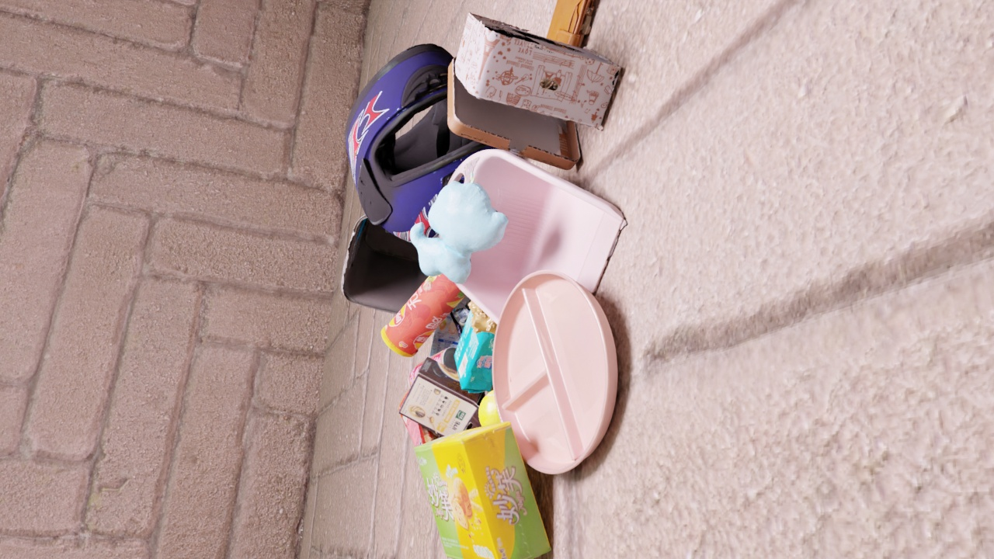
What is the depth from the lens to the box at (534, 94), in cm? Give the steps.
Opposite edges: (448, 77), (621, 77)
True size parallel to the image plane ~ 21.7 cm
Size in pixels = 621 - 448 = 173 px
Focal length ~ 710 px
Distance from the camera = focal length * true size / size in pixels = 710 * 21.7 / 173 = 89.1 cm
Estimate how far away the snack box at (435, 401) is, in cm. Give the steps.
Opposite edges: (410, 385), (477, 424)
True size parallel to the image plane ~ 12.4 cm
Size in pixels = sqrt((477 - 410)**2 + (424 - 385)**2) = 78 px
Distance from the camera = focal length * true size / size in pixels = 710 * 12.4 / 78 = 112.9 cm
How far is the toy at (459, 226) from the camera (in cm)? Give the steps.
Opposite edges: (488, 195), (422, 271)
True size parallel to the image plane ~ 13.2 cm
Size in pixels = sqrt((488 - 422)**2 + (271 - 195)**2) = 101 px
Distance from the camera = focal length * true size / size in pixels = 710 * 13.2 / 101 = 92.8 cm
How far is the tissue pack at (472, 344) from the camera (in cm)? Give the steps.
Opposite edges: (475, 306), (471, 393)
True size parallel to the image plane ~ 13.0 cm
Size in pixels = sqrt((475 - 471)**2 + (393 - 306)**2) = 87 px
Distance from the camera = focal length * true size / size in pixels = 710 * 13.0 / 87 = 106.1 cm
